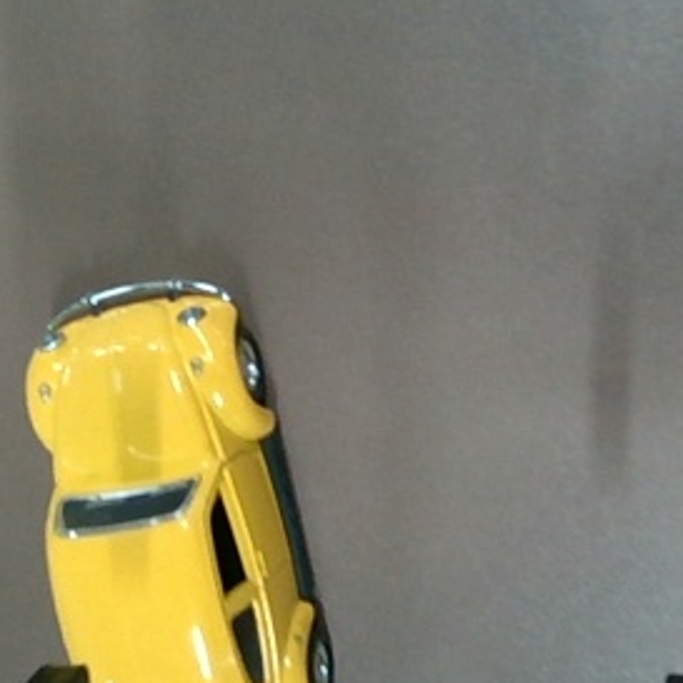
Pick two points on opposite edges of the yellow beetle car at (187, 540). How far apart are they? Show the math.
Actual size ≈ 5.2 cm
Endpoints: (50, 573), (298, 514)
Size in the image = √((298 - 50)² + (573 - 514)²) = 255 px
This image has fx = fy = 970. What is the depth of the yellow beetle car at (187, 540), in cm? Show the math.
Distance from the camera = focal length × actual size / size in the image = 970 × 5.2 / 255 = 19.8 cm
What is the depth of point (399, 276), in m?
0.206
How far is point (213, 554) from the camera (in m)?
0.184
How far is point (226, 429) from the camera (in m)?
0.195
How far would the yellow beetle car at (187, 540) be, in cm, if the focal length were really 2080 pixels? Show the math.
Distance from the camera = focal length × actual size / size in the image = 2080 × 5.2 / 255 = 42.4 cm
